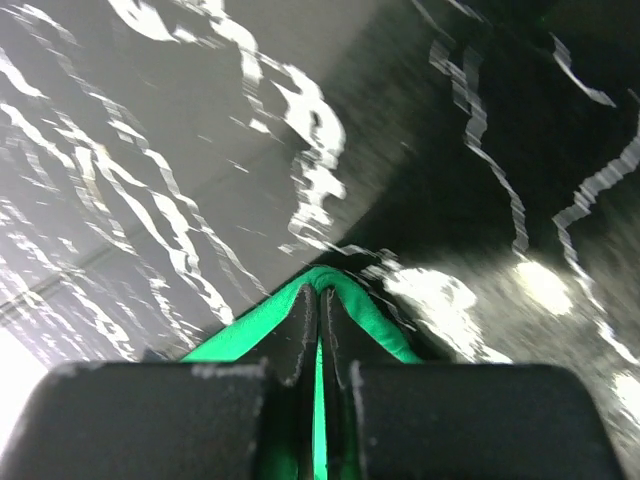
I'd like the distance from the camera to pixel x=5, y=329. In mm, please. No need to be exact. 721
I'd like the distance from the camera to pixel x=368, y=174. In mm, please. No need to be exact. 125
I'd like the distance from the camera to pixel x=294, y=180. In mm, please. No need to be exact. 143
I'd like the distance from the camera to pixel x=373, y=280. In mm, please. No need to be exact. 150
